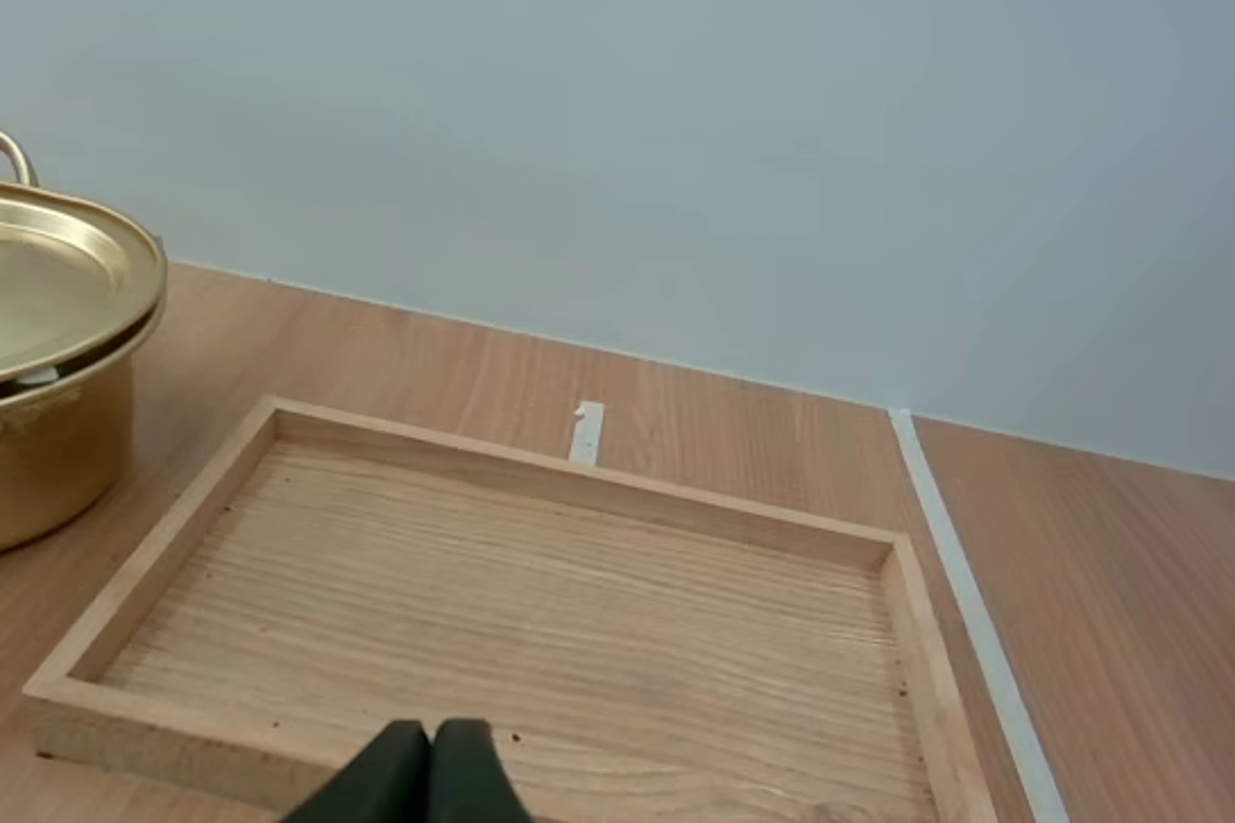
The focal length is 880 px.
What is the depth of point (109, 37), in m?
0.41
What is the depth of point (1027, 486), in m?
0.43
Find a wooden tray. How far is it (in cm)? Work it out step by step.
Pixel: (714, 685)
Endpoints: (121, 571), (975, 760)
Size in the image = sqrt((975 - 121)^2 + (760 - 571)^2) = 875 px
Physical size: about 25.8 cm
Depth = focal length * physical size / size in the image = 880 * 25.8 / 875 = 25.9 cm
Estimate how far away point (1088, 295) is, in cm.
42.3
